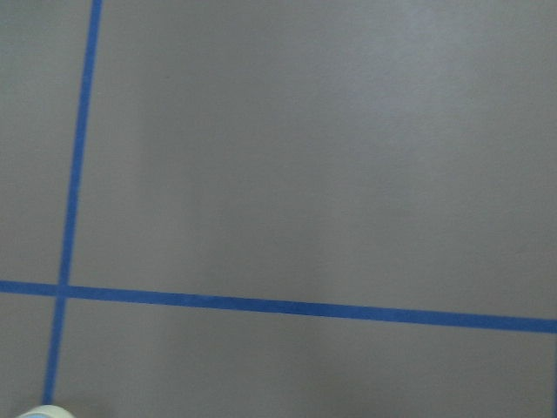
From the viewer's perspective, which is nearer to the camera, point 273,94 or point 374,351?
point 374,351

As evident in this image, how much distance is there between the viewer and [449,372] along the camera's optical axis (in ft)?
0.969

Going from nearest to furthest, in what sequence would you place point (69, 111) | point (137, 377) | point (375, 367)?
point (375, 367), point (137, 377), point (69, 111)

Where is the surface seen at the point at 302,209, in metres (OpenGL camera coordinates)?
(0.019, -0.001, -0.320)

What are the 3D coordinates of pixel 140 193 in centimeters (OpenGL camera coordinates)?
(-11.6, 1.2, -33.7)

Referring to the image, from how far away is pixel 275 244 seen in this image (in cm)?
32.0

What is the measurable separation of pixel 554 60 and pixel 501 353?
0.226 m

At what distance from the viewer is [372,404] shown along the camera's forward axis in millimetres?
300

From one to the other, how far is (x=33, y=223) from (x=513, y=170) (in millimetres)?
394

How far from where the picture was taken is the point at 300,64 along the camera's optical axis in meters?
0.332

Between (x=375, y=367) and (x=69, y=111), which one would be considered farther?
(x=69, y=111)

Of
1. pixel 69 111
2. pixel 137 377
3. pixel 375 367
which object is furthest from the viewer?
pixel 69 111

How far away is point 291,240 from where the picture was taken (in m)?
0.318

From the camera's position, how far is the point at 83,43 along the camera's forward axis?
0.357m

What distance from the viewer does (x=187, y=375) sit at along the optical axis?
0.318m

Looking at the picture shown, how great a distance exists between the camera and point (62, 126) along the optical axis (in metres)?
0.351

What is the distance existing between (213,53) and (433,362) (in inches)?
11.91

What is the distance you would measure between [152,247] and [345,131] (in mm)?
184

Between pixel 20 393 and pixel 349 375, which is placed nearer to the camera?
pixel 349 375

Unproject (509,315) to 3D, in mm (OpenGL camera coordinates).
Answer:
(170, -79, -294)

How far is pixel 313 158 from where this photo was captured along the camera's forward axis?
32.3 cm

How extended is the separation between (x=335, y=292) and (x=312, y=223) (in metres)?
0.056

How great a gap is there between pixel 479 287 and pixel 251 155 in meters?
0.203
